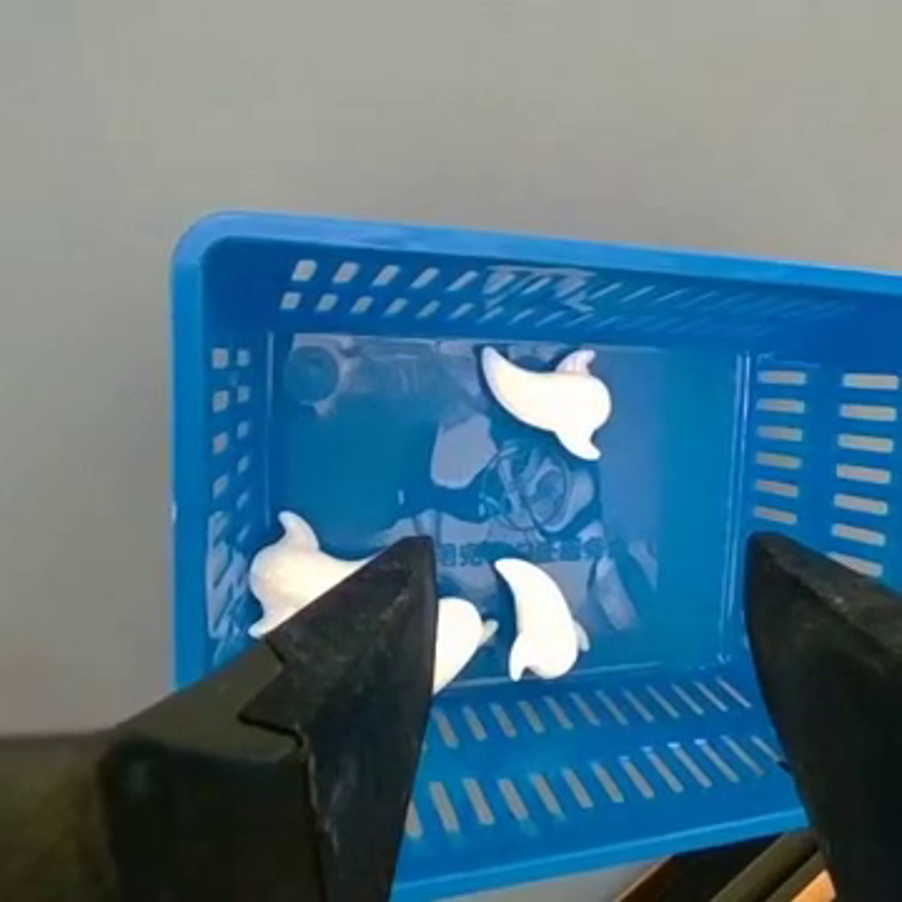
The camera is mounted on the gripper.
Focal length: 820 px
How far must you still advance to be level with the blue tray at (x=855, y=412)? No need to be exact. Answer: 8 centimetres.
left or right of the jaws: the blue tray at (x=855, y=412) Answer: Right.
